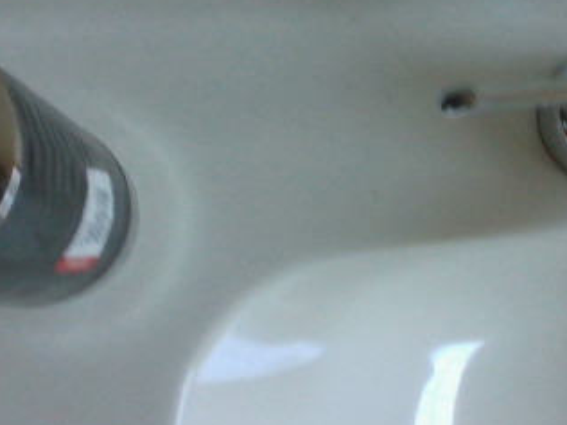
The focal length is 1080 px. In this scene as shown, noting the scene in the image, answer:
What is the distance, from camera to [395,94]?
0.391 meters

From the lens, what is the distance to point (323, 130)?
15.39 inches

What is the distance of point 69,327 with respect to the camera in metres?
0.385

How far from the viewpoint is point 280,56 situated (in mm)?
392

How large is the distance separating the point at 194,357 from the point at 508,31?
0.162m

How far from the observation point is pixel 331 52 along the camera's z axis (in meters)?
0.392

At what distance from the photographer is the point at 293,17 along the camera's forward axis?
38.8cm

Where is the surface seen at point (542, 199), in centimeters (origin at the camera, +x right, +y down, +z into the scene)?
(9.3, -0.5, 38.8)

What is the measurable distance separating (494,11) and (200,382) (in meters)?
0.168

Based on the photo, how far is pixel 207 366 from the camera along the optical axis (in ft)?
1.269

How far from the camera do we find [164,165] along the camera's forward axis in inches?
15.39

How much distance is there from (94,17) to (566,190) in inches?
7.02

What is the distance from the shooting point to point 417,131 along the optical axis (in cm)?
39.0

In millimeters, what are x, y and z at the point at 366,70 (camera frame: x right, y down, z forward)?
(30, -51, 391)

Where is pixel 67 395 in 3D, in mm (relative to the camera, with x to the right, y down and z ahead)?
(-74, 63, 383)

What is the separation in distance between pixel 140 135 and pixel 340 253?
83 mm

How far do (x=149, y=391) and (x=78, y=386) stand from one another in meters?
0.025

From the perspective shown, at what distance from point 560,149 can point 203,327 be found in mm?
142
